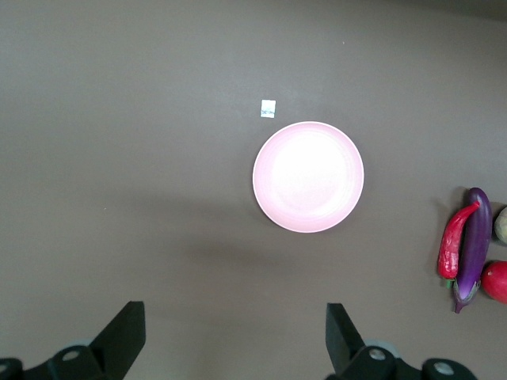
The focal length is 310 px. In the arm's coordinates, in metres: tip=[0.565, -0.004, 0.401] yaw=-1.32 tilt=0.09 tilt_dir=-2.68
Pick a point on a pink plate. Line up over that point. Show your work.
Pink plate: at (309, 173)
Where the gripper would land: (245, 187)
Gap right in the image ≈ 0.117 m
Gap up in the image ≈ 0.024 m
Image right, in the arm's axes = (cos(yaw), sin(yaw)) = (cos(-1.32), sin(-1.32)) = (0.248, -0.969)
Image up, in the arm's axes = (-sin(yaw), cos(yaw)) = (0.969, 0.248)
Move = gap right × image right + gap up × image up = 0.117 × (0.248, -0.969) + 0.024 × (0.969, 0.248) = (0.052, -0.107) m
Goal = tip + move = (0.565, -0.004) + (0.052, -0.107) = (0.617, -0.111) m
Distance to move = √(0.052² + (-0.107)²) = 0.119 m
Lined up to begin with (within 0.02 m)? 0.119 ≥ 0.02, so no
